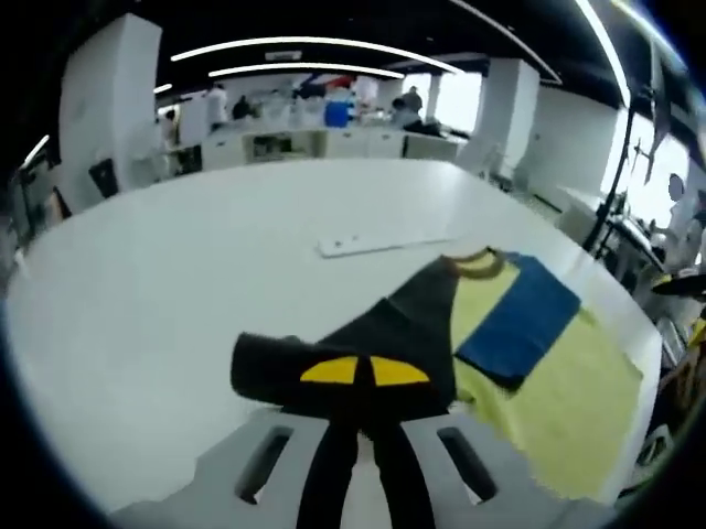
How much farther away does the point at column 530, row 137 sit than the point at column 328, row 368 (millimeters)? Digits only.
3103
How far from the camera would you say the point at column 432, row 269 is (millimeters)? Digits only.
324
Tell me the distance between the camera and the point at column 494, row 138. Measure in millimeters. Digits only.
3434
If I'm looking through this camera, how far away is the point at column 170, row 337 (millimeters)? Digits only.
189
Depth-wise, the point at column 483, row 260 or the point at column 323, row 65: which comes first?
point at column 483, row 260
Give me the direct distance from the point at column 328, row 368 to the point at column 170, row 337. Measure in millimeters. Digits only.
227
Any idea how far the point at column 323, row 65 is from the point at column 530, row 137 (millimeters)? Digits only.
5287
